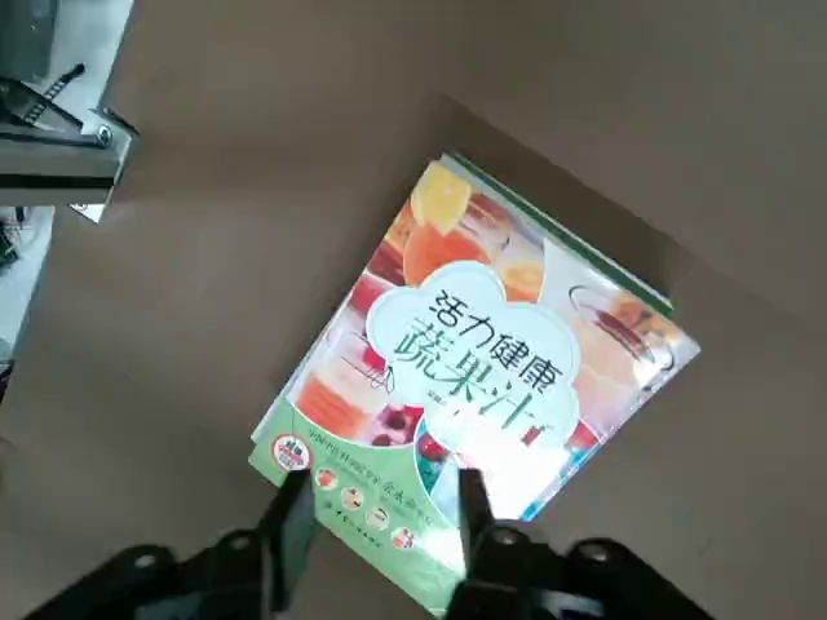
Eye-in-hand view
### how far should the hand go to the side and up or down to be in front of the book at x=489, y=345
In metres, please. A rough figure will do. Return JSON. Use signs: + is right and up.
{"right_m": 0.05, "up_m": 0.02}

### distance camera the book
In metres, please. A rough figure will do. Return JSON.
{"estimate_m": 0.29}

